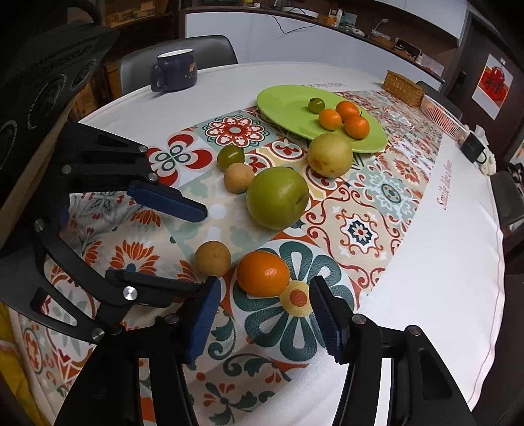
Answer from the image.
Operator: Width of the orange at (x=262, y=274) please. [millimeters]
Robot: 35 mm
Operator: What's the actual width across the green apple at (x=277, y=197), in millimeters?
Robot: 45 mm
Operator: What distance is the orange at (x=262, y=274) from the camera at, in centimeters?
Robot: 12.4 cm
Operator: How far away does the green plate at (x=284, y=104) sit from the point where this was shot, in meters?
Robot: 0.297 m
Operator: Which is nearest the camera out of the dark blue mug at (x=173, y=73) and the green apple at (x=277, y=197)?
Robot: The green apple
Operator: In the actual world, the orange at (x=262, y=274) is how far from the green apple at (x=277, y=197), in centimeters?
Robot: 5.3 cm
